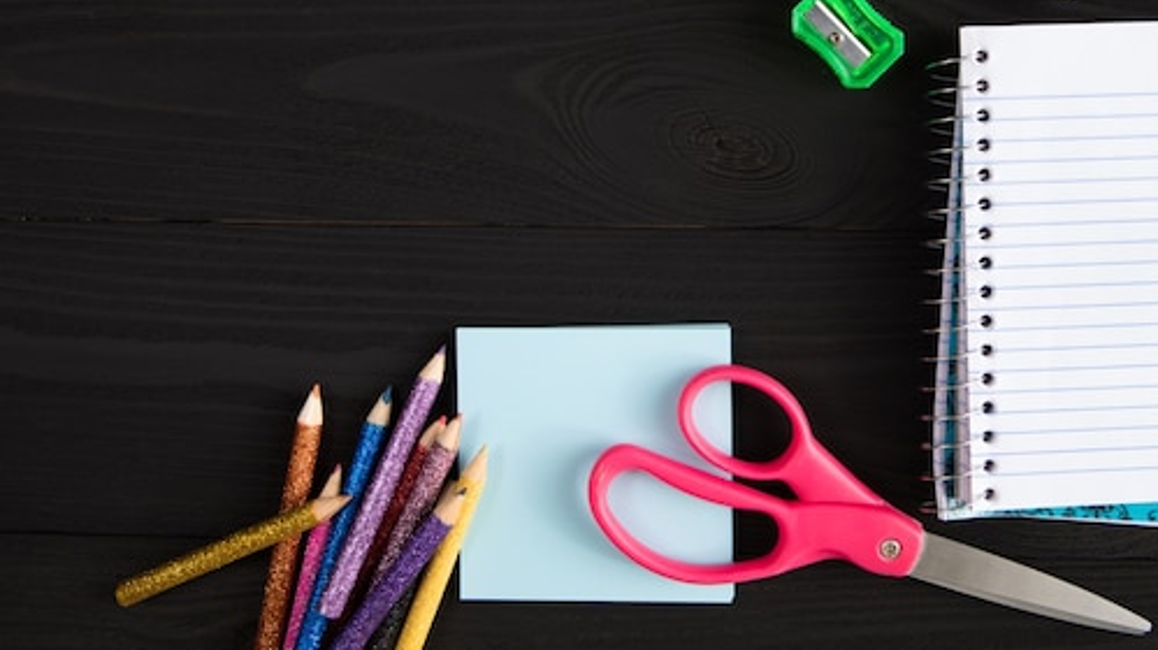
- i wonder if the colored pencil @ <381, 486> is wider than 0.02m
(yes/no)
- no
- Determine the physical width of the yellow pencil @ <228, 551>.
- The yellow pencil @ <228, 551>: about 0.007m.
- how long is the thing, the pink scissors @ <827, 518>
- 0.158m or so.
- What's the span of the colored pencil @ <381, 486> along its longest direction?
- Probably 0.083m.
- I'd like the distance from the camera to the pink scissors @ <827, 518>.
- Estimated at 0.624m.
